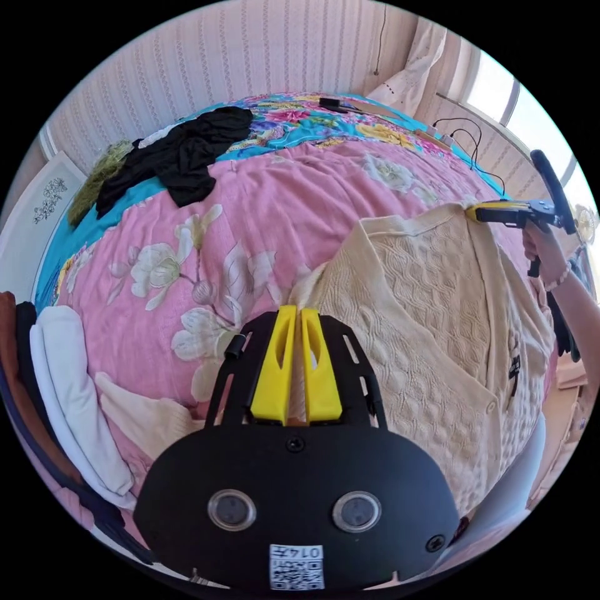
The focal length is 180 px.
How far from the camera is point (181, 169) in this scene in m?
0.276

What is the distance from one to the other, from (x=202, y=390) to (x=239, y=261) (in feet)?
0.524

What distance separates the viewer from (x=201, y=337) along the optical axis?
184 mm

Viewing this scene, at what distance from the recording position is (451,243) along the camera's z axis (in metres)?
0.232

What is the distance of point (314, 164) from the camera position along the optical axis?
0.890 ft

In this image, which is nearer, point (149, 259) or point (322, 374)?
point (322, 374)

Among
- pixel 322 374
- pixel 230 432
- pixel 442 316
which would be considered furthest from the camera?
pixel 442 316

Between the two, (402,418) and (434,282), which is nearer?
(402,418)

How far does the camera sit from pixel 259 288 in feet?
0.674

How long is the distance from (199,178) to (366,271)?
352 mm

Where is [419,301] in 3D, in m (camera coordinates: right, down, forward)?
(0.154, -0.007, 0.202)

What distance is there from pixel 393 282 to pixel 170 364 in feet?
0.978

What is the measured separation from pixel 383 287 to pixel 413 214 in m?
0.171

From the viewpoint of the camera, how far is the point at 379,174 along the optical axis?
266mm

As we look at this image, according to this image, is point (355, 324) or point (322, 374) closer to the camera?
point (322, 374)

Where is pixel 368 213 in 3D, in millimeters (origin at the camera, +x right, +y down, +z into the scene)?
(100, -142, 237)

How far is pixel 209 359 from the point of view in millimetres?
177

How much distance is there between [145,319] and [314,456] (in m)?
0.257

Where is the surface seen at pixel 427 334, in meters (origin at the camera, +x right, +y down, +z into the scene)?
(0.158, 0.035, 0.188)

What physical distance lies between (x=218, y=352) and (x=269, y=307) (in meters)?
0.078

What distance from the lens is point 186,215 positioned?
9.10 inches

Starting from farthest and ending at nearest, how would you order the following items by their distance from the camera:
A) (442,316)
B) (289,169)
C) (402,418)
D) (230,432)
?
1. (289,169)
2. (442,316)
3. (402,418)
4. (230,432)

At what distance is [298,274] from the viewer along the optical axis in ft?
0.687
